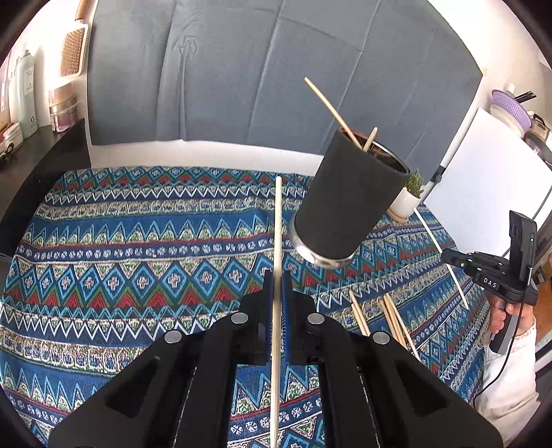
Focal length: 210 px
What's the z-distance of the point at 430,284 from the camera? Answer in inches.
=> In camera coordinates, the point at 430,284 has a depth of 13.0 inches.
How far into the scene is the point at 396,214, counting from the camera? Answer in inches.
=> The image puts the point at 396,214 at a depth of 17.9 inches.
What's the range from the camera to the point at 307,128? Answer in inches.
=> The distance from the camera to the point at 307,128 is 18.5 inches.
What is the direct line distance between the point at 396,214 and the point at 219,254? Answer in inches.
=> The vector from the point at 396,214 to the point at 219,254 has a length of 16.4 inches.
